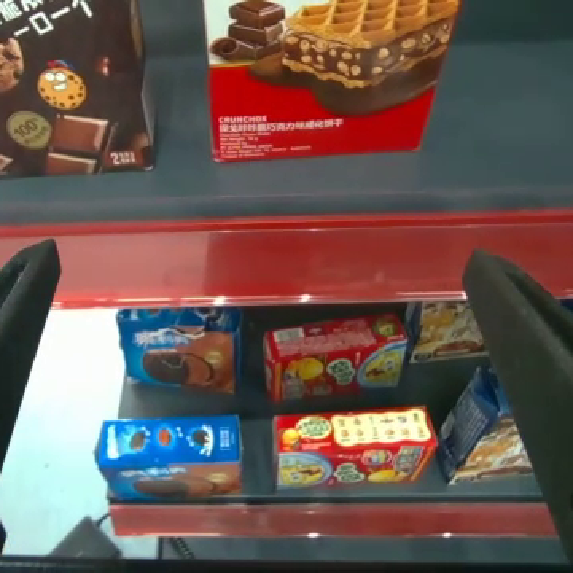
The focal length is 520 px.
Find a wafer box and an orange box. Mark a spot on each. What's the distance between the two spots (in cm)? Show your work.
Wafer box: pixel (323, 64), depth ≈ 20.5 cm
Orange box: pixel (373, 444), depth ≈ 46.5 cm
Offset across the image ≈ 24.5 cm
Depth offset = 46.5 - 20.5 = 26.0 cm
Straight-line distance = √(offset across the image² + depth offset²) = √(24.5² + 26.0²) = 35.7 cm
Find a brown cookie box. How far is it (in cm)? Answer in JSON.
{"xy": [31, 129], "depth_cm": 22.0}
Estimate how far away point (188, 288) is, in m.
0.232
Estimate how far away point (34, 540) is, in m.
0.918
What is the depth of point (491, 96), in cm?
26.5
